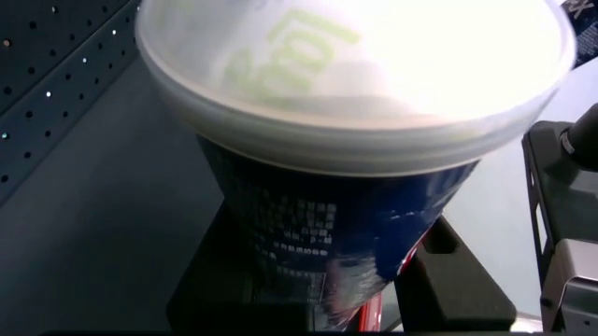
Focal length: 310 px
[request] How far is the spot at [135, 65] from me, looking through this camera?
[reply] approximately 357mm
[request] I want to know how far the spot at [117, 49] is from the camera.
[reply] approximately 338mm
[request] Say the depth of the spot at [55, 33].
[reply] approximately 268mm
[request] Does the spot at [562, 223] lie beyond 210mm of the camera?
[reply] yes
